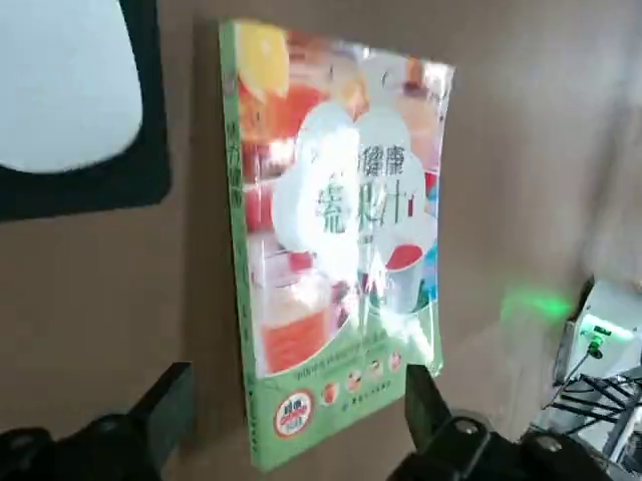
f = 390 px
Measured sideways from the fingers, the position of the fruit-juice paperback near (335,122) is 1.4 centimeters right.
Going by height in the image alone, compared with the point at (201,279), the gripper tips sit lower.
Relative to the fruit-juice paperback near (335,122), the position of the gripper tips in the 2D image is lower.
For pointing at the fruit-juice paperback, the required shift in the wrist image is up.
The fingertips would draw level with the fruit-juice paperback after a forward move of 8.2 centimeters.
